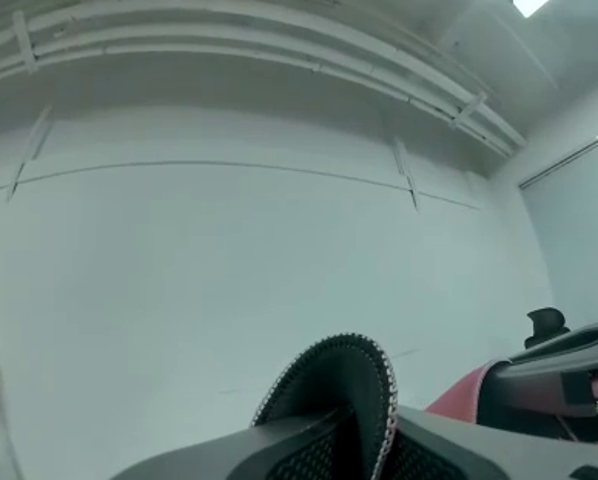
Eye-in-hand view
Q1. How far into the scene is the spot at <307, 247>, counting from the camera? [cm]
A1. 114.2 cm, roughly.

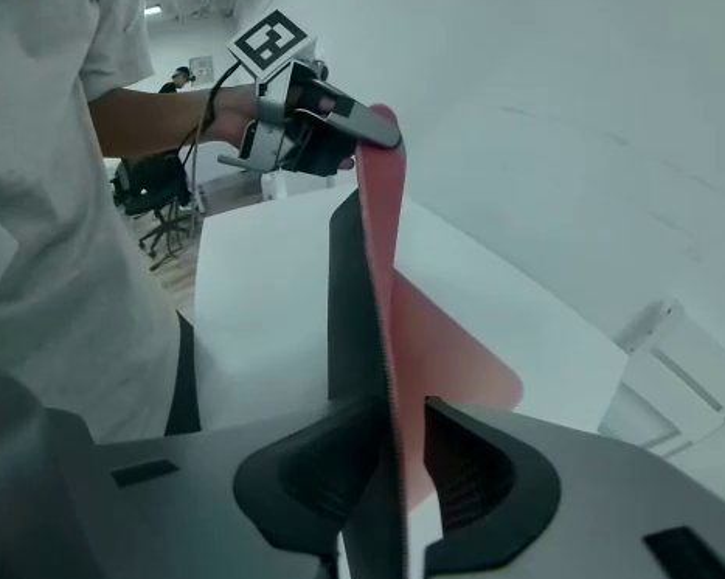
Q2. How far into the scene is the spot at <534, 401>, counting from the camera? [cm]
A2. 23.6 cm, roughly.

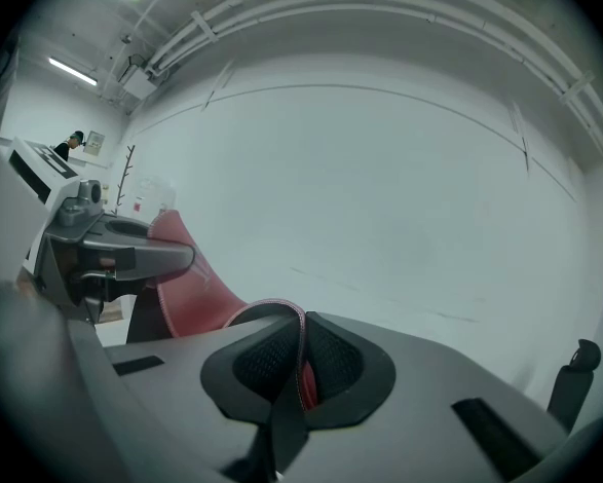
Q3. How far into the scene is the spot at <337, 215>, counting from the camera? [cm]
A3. 66.0 cm, roughly.

